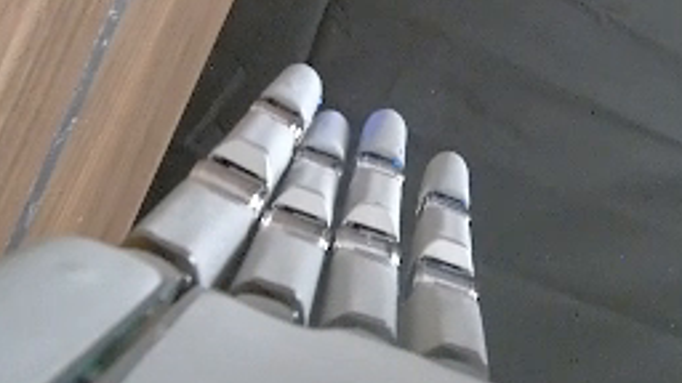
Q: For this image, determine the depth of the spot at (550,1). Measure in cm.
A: 62.7cm.
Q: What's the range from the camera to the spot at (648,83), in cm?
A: 64.0cm.
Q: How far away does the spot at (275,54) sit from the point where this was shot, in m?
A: 0.620m.
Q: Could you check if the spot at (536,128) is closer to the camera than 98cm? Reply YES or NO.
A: YES.
